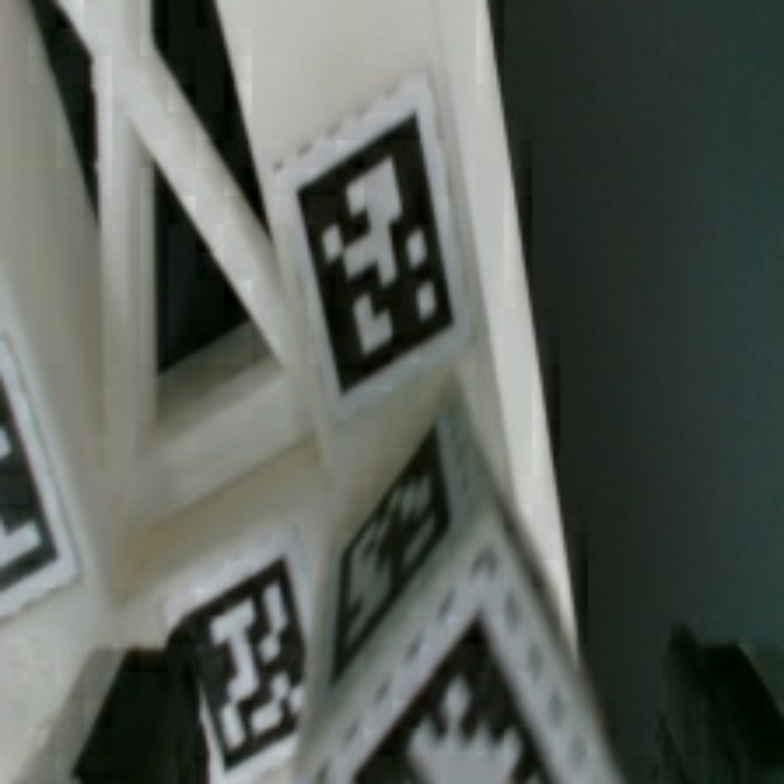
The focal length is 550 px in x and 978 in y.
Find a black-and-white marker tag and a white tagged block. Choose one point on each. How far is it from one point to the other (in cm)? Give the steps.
Black-and-white marker tag: at (369, 204), depth ≈ 8.3 cm
White tagged block: at (442, 656), depth ≈ 6.4 cm
Gap in the image plane ≈ 3.4 cm
Depth gap = 8.3 − 6.4 = 1.9 cm
Total distance = √(gap in the image plane² + depth gap²) = √(3.4² + 1.9²) = 3.9 cm
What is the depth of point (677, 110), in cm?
18.5
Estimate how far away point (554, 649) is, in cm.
6.7
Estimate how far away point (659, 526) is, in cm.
21.4
